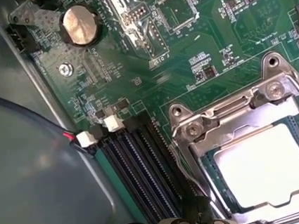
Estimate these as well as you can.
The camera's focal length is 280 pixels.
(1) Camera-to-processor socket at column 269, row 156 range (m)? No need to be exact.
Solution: Roughly 0.14 m
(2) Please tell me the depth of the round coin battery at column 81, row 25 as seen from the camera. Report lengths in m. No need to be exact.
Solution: Roughly 0.16 m
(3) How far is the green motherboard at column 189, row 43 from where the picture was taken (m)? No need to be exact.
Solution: Roughly 0.15 m
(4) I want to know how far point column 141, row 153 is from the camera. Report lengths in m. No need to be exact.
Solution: Roughly 0.17 m
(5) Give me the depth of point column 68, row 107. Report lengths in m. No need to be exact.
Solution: Roughly 0.18 m
